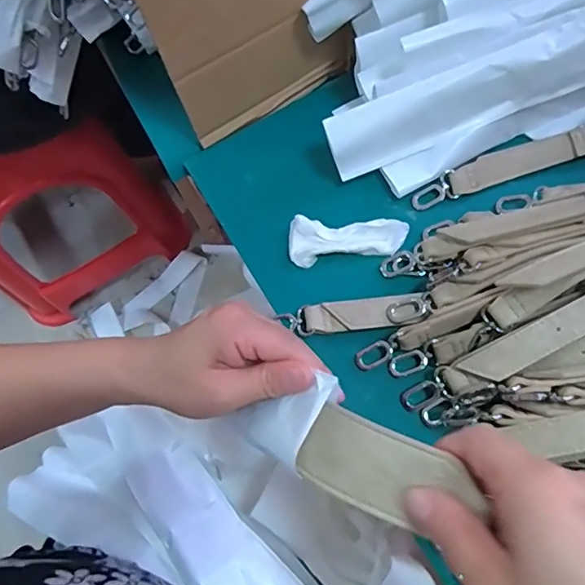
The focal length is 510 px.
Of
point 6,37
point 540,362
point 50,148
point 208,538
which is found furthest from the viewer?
point 50,148

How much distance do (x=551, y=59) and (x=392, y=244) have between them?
0.194 meters

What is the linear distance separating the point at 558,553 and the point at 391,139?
0.335 metres

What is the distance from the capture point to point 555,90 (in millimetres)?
420

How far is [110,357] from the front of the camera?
1.040 feet

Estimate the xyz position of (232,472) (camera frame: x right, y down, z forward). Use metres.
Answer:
(-0.056, 0.173, 0.500)

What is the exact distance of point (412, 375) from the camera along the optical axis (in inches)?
15.63

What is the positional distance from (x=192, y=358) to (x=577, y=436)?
0.239m

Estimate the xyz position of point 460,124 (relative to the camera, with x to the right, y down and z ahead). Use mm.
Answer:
(143, -143, 426)

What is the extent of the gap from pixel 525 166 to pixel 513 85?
7.2 cm

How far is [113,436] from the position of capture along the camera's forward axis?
20.02 inches

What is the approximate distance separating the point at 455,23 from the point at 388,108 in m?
0.084

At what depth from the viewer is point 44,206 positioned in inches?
51.93

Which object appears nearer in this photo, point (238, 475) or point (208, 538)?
point (208, 538)

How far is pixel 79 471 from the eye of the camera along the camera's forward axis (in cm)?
53.5

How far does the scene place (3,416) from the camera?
33.6 cm

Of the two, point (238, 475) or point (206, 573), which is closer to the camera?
point (206, 573)

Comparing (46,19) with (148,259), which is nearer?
(46,19)

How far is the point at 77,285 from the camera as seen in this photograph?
3.700 feet

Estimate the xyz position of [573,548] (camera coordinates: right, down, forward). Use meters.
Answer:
(0.093, 0.084, 0.166)

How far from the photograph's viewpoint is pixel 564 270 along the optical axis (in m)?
0.340

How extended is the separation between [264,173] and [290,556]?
34.0cm

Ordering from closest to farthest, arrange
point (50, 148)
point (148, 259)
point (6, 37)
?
point (6, 37) → point (50, 148) → point (148, 259)
